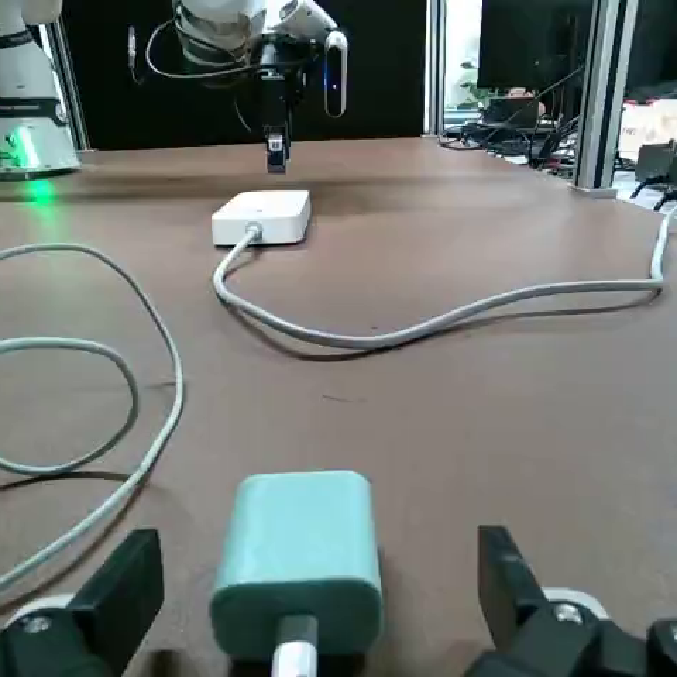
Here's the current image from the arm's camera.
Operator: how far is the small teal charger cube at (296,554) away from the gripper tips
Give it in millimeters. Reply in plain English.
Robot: Distance from the claw tips to the small teal charger cube at (296,554) is estimated at 20 millimeters.
